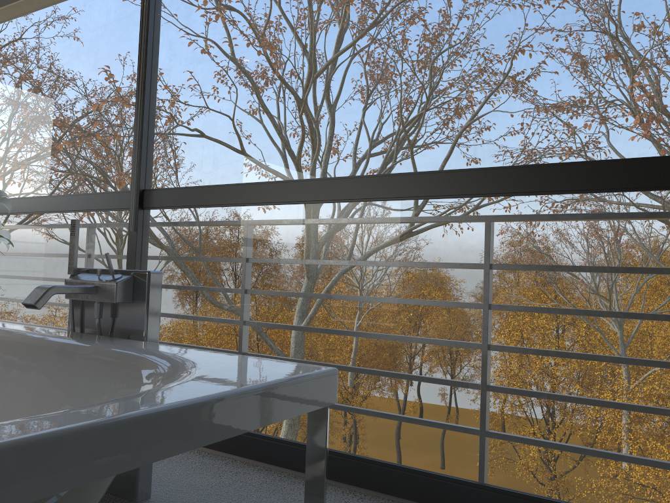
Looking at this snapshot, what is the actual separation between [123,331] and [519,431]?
5181 cm

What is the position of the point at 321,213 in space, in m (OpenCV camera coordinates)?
(-0.08, -0.20, 3.62)

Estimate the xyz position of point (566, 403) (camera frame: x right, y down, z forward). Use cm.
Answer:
(1829, 1244, 4588)

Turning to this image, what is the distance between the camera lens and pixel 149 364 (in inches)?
57.5

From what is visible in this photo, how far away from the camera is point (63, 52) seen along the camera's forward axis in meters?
4.98

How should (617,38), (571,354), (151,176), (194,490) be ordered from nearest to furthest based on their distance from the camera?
1. (194,490)
2. (571,354)
3. (151,176)
4. (617,38)

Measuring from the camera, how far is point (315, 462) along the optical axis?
1390 mm

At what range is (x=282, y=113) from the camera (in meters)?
3.95

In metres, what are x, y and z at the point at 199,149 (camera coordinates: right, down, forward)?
(-0.96, -0.68, 4.13)

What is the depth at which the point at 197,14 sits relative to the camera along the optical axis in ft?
14.5

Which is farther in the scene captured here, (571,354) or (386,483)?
(571,354)

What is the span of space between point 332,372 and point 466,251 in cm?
214

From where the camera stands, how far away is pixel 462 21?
3657 millimetres

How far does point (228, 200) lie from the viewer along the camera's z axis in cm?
239

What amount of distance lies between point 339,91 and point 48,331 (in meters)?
14.3

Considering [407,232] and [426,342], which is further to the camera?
[407,232]

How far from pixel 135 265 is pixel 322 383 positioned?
1.59m

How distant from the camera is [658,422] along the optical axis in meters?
27.1

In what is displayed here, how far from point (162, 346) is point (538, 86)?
2.82 m

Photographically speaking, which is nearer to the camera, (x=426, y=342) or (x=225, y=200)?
(x=225, y=200)

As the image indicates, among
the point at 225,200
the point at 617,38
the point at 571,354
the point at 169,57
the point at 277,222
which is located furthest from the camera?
the point at 617,38

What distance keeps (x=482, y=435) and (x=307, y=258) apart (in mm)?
9953

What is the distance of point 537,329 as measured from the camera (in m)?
48.0
